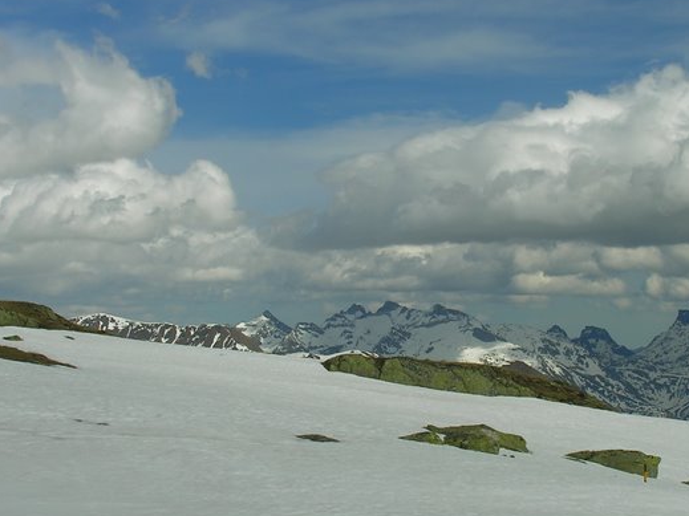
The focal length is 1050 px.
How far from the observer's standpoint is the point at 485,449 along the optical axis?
4031 centimetres

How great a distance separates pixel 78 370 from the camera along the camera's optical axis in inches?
2048

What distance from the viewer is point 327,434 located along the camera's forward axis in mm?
40285

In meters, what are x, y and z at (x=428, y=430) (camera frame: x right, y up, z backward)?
(3.32, -6.85, -41.55)

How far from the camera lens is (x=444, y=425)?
1901 inches

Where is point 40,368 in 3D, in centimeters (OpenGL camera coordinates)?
(-1375, -502, -4928)

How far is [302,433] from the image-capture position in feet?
131

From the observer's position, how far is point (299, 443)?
3610cm

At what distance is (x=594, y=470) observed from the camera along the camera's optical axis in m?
38.8

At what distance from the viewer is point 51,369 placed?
4942 centimetres

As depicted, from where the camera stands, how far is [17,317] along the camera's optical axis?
82.3 metres

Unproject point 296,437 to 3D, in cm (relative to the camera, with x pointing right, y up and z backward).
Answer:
(-172, -653, -3857)
